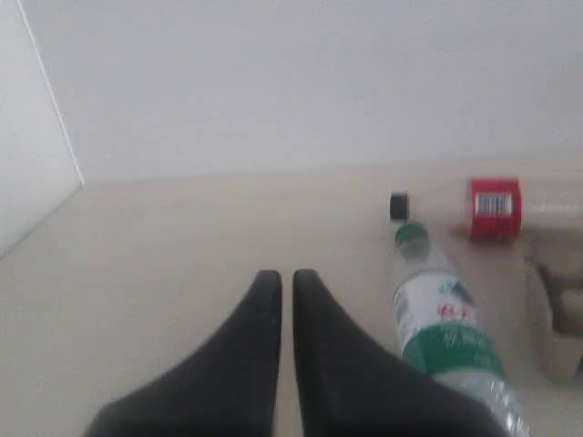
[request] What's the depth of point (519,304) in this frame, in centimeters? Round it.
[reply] 40
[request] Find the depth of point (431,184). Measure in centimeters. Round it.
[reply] 62
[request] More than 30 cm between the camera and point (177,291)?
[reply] yep
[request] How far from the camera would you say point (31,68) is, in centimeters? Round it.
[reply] 66
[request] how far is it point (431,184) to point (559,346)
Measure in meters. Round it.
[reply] 0.33
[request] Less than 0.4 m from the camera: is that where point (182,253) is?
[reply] nope
